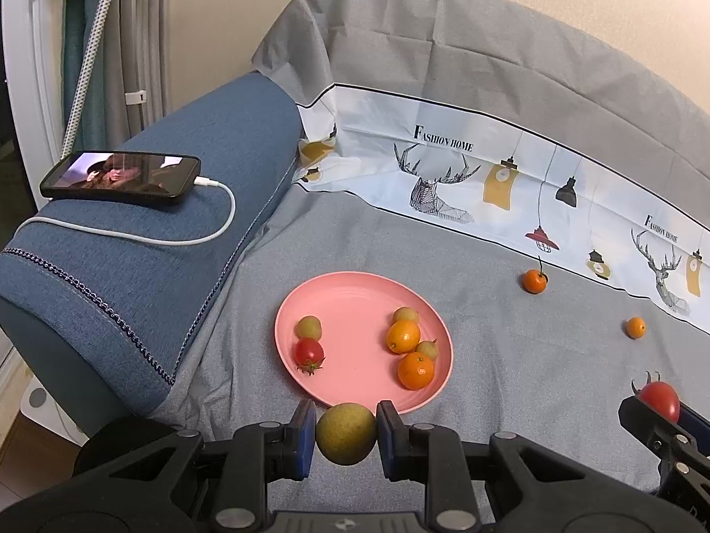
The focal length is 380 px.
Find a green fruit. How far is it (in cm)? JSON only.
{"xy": [346, 433], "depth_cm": 12.5}
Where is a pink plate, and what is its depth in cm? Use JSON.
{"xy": [358, 288], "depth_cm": 47.0}
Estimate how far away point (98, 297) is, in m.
0.23
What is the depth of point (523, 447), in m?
0.09
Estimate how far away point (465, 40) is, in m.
0.54
